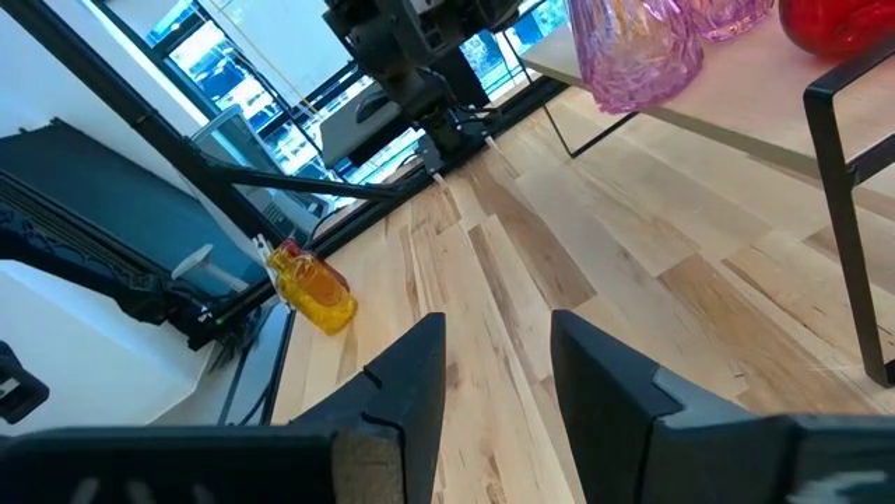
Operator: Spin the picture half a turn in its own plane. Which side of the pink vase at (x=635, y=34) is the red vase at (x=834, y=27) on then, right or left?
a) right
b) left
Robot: b) left
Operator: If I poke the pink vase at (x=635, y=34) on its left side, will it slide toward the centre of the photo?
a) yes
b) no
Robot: b) no
